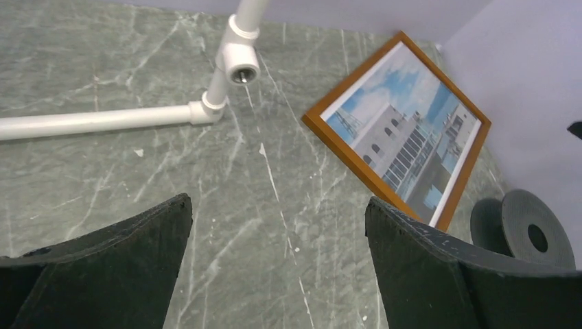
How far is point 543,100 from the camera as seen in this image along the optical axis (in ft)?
2.198

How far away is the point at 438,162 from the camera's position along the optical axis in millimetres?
626

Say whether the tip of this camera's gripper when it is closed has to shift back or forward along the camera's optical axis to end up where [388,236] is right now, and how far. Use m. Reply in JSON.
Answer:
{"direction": "back", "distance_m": 0.035}

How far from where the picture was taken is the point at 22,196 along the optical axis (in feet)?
1.084

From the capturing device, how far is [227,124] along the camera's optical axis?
469 mm

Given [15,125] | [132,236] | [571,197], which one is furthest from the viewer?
[571,197]

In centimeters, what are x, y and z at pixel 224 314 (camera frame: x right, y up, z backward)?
(-8.1, -18.4, -36.4)

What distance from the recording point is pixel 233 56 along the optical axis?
310 millimetres

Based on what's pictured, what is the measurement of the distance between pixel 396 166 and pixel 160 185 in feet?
1.365

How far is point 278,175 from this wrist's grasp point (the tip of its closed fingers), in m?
0.321

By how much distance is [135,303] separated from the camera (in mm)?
96

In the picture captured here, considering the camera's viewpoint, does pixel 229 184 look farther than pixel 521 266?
Yes

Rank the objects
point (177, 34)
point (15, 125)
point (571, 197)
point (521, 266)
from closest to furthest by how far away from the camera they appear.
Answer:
point (521, 266) → point (15, 125) → point (177, 34) → point (571, 197)

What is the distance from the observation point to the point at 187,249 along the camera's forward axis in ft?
1.235

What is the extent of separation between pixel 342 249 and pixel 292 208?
0.103 m

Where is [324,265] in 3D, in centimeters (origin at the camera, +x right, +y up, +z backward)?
(5.1, -14.8, -44.1)

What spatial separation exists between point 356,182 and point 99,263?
48.0 centimetres

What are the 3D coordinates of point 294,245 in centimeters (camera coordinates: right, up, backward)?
(0.7, -11.6, -43.5)

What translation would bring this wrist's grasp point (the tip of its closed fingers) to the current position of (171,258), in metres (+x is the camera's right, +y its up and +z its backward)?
(-0.044, -0.021, 0.026)

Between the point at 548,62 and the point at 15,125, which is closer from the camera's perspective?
the point at 15,125

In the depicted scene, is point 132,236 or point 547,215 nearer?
point 132,236

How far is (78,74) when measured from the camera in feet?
1.336

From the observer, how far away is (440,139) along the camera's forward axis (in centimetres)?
66.3

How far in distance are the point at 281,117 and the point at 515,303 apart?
1.580 feet

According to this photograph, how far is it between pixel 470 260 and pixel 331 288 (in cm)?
39.1

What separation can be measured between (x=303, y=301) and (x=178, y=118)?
31.1 cm

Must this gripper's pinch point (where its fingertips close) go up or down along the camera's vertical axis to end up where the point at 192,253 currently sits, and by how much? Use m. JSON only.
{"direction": "down", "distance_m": 0.094}
